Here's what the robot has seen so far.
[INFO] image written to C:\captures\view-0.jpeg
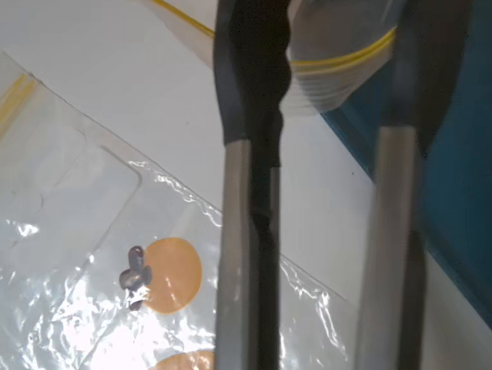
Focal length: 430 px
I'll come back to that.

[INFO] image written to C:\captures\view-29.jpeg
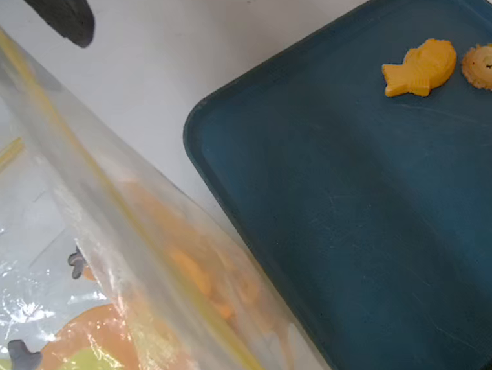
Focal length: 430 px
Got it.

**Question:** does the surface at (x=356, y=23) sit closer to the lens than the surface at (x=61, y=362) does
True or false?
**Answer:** false

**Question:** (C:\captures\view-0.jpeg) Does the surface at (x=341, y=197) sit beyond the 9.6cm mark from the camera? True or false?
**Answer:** true

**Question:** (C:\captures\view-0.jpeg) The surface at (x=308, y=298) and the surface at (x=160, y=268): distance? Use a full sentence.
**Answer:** The Euclidean distance from the surface at (x=308, y=298) to the surface at (x=160, y=268) measures 6.1cm.

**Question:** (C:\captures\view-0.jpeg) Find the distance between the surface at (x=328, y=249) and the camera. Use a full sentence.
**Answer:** From where the picture was taken, the surface at (x=328, y=249) is about 16.8cm away.

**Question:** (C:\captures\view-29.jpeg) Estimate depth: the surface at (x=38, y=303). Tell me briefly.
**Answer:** The surface at (x=38, y=303) sits 28.0cm from the camera.

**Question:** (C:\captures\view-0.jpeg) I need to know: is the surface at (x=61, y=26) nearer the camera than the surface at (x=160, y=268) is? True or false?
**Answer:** false

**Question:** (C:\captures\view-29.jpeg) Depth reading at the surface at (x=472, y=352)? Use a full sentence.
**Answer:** The surface at (x=472, y=352) has a depth from the camera of 23.2cm.

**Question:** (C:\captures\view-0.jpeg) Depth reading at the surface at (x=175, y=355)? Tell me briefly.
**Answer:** The surface at (x=175, y=355) appears at a camera distance of 17.1cm.

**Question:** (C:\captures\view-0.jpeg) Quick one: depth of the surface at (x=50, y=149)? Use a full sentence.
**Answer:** The camera's distance to the surface at (x=50, y=149) comes out to 20.5cm.

